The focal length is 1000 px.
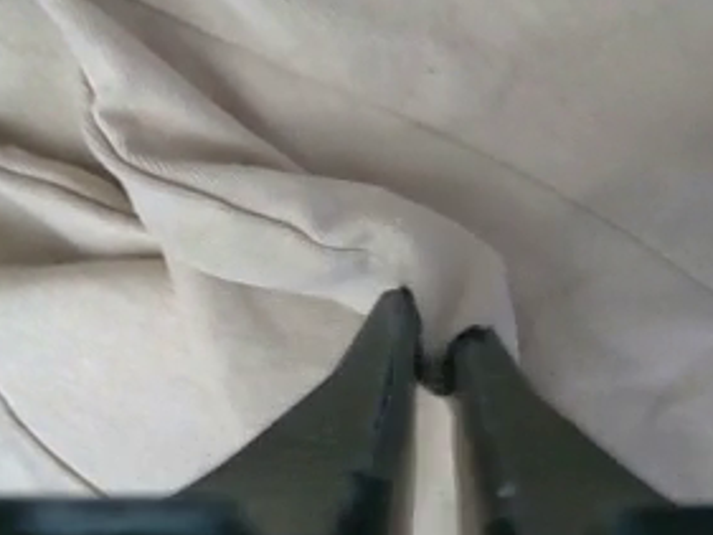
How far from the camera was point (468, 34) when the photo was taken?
0.15 m

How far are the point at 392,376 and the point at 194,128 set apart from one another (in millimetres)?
62

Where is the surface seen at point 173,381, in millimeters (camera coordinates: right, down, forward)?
(-33, 20, 185)

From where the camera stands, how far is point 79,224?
0.17 meters

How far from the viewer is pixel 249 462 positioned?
91 millimetres

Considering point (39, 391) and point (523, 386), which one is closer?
point (523, 386)

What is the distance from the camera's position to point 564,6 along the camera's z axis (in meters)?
0.15

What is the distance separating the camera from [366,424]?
0.10 meters

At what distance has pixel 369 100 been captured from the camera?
0.524 ft

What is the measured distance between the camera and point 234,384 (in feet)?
0.59

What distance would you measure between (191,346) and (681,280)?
0.09m

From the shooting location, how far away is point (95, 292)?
6.98 inches

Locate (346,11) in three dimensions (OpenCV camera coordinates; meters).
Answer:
(-0.002, -0.040, 0.153)

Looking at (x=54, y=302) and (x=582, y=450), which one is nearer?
(x=582, y=450)

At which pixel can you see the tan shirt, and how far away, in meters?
(336,221), 0.157 meters

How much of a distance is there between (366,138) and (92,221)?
0.05m

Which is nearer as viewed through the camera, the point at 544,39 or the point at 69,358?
the point at 544,39
